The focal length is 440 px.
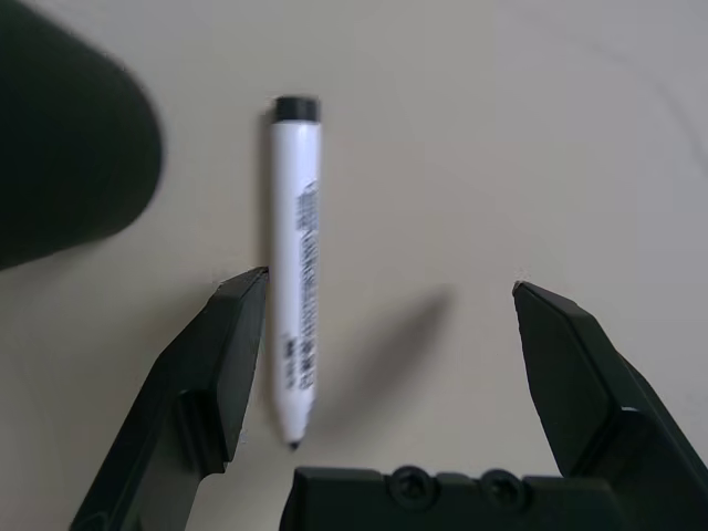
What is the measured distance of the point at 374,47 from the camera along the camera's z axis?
0.423ft

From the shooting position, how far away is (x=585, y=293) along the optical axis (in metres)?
0.145

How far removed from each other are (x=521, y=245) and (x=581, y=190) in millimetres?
25

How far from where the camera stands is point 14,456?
15.6cm

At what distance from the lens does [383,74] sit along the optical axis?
0.428 ft

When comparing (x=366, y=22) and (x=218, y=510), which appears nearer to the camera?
(x=366, y=22)

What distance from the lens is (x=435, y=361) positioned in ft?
0.491

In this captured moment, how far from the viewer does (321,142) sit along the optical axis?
0.135 m

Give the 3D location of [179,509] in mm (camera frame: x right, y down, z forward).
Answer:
(-29, 41, 72)

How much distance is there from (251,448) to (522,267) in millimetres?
114

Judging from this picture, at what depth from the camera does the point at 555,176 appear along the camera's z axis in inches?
5.39

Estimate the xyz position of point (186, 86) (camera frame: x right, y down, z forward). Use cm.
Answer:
(-5.0, -5.5, 13.1)

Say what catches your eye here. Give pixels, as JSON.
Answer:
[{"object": "black cup", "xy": [68, 133]}]

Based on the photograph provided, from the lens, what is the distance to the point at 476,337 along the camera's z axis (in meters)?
0.148

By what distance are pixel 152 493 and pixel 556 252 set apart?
130 mm

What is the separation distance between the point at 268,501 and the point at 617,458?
12.4 cm
